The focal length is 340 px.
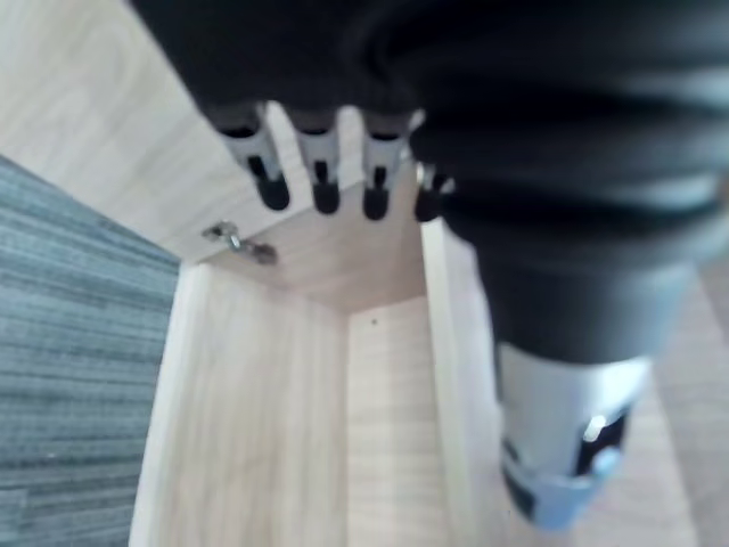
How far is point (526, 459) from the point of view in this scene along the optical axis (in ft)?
0.252

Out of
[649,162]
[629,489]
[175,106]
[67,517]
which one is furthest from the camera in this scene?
[629,489]

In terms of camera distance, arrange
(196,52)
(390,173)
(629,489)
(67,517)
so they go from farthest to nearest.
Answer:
(629,489) → (67,517) → (390,173) → (196,52)

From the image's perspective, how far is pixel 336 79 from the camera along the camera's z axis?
6.4 centimetres

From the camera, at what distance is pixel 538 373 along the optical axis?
0.203 feet

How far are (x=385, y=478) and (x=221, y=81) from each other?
68.5cm

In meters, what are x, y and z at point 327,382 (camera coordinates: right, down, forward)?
(-0.092, 0.201, 0.687)

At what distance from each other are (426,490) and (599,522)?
0.821 ft

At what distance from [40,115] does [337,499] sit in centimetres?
69.0

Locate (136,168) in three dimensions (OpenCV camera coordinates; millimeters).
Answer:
(-256, -122, 374)

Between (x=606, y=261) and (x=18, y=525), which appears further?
(x=18, y=525)

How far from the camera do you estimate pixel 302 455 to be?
0.598 m

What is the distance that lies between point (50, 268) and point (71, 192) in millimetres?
102

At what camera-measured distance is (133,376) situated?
0.484m

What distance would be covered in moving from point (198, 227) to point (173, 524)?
1.224 feet

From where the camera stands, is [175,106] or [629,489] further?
[629,489]

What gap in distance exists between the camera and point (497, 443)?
31.6 centimetres

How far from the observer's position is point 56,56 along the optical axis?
0.894 ft

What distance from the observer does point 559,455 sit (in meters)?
0.072

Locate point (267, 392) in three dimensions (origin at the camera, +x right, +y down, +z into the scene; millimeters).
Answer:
(-176, 184, 571)

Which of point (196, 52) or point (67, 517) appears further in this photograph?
point (67, 517)

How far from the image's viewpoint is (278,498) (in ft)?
1.778

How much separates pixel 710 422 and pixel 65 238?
33.17 inches
